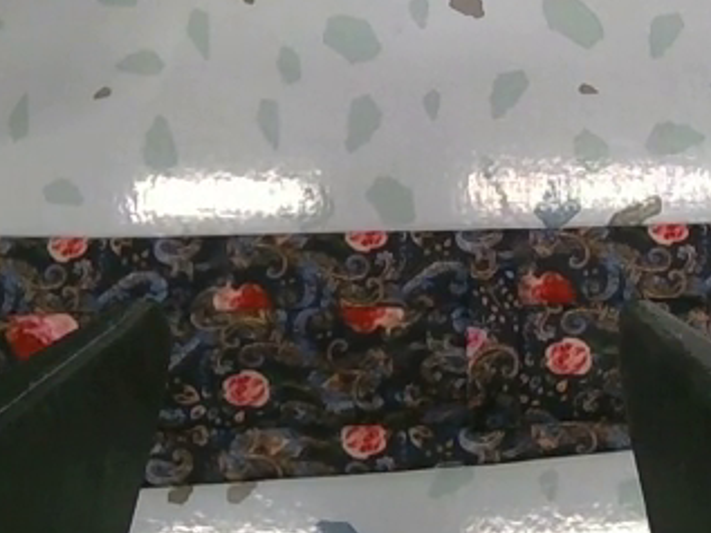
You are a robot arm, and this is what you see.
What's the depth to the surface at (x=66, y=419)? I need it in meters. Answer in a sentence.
The z-distance from the camera to the surface at (x=66, y=419) is 0.113 meters.
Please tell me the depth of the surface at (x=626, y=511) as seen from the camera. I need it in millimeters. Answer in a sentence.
The surface at (x=626, y=511) is at a depth of 247 millimeters.
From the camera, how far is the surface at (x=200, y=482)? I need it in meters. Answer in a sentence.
The camera sees the surface at (x=200, y=482) at a depth of 0.253 meters.
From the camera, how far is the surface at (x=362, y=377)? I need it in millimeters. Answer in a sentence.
Relative to the camera, the surface at (x=362, y=377) sits at a depth of 246 millimeters.
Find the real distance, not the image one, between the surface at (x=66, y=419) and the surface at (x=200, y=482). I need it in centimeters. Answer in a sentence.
The distance of the surface at (x=66, y=419) from the surface at (x=200, y=482) is about 14.6 centimeters.
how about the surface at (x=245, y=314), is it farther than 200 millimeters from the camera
yep
